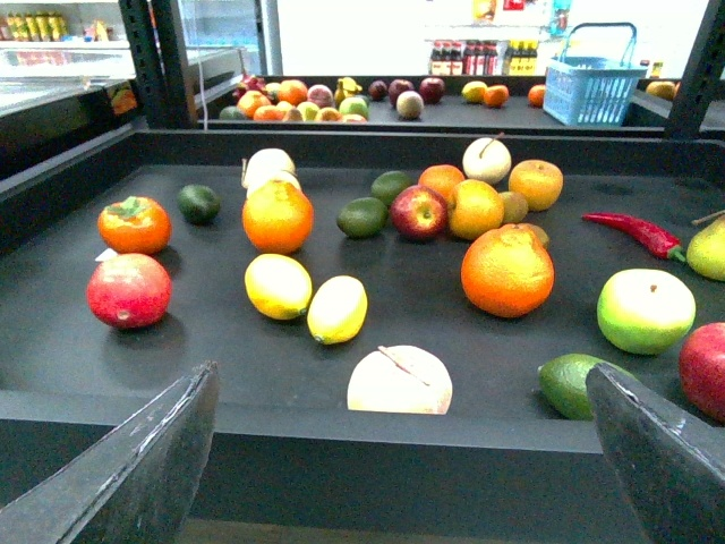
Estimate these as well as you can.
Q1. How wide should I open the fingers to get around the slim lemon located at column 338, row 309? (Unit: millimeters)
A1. roughly 60 millimeters

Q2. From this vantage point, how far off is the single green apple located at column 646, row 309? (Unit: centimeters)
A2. It's about 42.1 centimeters away.

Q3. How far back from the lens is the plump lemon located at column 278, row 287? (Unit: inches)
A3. It's roughly 19.0 inches from the lens.

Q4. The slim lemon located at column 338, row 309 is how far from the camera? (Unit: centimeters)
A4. Approximately 45.4 centimeters.

